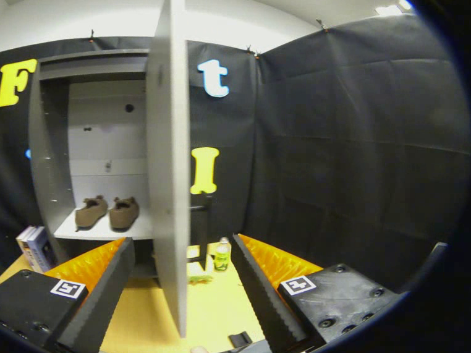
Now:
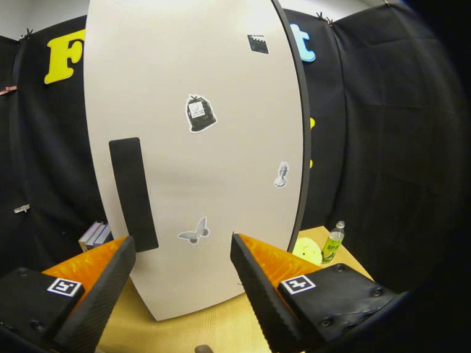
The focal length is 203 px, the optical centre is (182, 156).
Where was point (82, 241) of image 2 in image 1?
[19, 238]
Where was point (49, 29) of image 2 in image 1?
[5, 53]
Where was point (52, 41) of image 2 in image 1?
[4, 67]
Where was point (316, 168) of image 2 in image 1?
[221, 192]
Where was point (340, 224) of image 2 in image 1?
[224, 239]
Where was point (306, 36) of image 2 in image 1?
[224, 71]
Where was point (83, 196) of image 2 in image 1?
[22, 206]
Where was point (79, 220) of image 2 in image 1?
[18, 224]
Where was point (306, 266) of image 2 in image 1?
on the gripper
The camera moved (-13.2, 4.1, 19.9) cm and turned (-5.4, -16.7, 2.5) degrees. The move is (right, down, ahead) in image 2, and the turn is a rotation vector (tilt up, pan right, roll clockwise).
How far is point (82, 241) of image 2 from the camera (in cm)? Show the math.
In image 1: (19, 238)
Lens distortion: too large to triangulate
Estimated depth ≈ 50.3 cm
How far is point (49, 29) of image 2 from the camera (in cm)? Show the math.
In image 1: (5, 53)
Lens distortion: too large to triangulate
Estimated depth ≈ 62.2 cm
